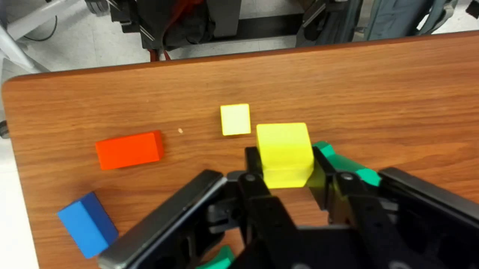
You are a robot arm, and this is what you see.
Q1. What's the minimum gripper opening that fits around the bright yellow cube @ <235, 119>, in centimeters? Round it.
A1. Best guess: 3 cm.

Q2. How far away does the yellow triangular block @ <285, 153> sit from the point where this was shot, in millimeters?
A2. That's 155 mm.

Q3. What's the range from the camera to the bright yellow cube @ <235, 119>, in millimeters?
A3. About 283 mm.

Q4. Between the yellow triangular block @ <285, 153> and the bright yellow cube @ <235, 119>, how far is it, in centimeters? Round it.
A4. It's about 13 cm.

